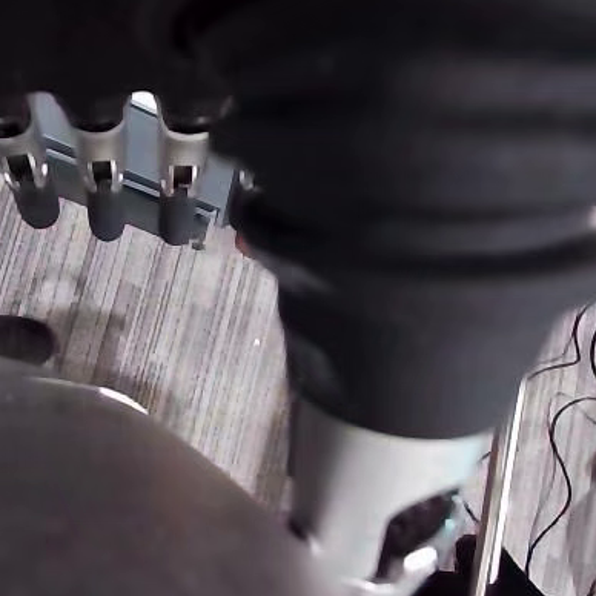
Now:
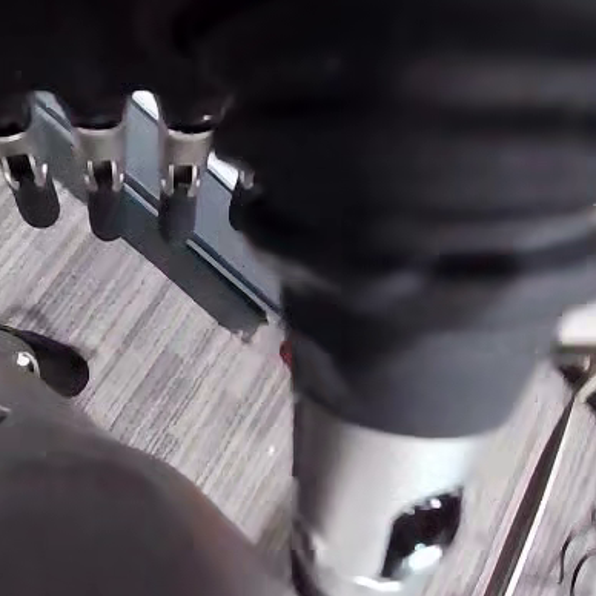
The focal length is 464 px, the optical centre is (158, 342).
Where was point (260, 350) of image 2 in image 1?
[216, 252]
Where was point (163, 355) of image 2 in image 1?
[120, 290]
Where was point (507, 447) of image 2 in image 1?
hidden
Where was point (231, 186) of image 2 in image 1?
hidden
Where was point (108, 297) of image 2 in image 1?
[42, 254]
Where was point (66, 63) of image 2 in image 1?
on the gripper
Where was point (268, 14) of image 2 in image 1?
on the gripper
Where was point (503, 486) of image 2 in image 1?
hidden
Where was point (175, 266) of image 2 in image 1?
hidden
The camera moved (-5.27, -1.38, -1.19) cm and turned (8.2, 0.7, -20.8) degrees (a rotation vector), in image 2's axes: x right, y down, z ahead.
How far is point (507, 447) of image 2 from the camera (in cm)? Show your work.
In image 1: hidden, so can't triangulate
Depth by eye ≈ 78.7 cm
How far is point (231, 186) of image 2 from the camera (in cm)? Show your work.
In image 1: hidden, so can't triangulate
Depth by eye ≈ 48.1 cm
